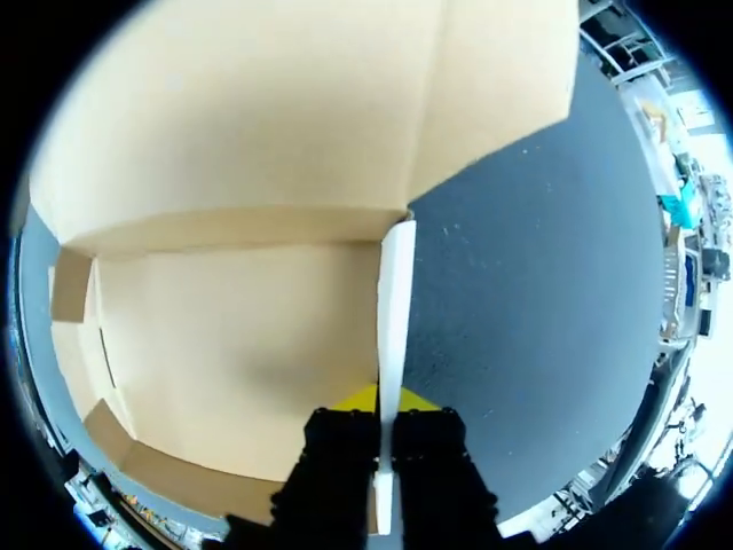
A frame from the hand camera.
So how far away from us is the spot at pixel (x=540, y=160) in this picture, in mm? 111 mm
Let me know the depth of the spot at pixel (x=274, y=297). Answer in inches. 3.9 in
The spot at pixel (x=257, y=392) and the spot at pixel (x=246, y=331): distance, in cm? 3.3 cm
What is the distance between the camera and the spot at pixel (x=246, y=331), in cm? 10.2 cm
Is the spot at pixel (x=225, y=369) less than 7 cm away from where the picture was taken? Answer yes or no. No
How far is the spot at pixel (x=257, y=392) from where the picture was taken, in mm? 105 mm
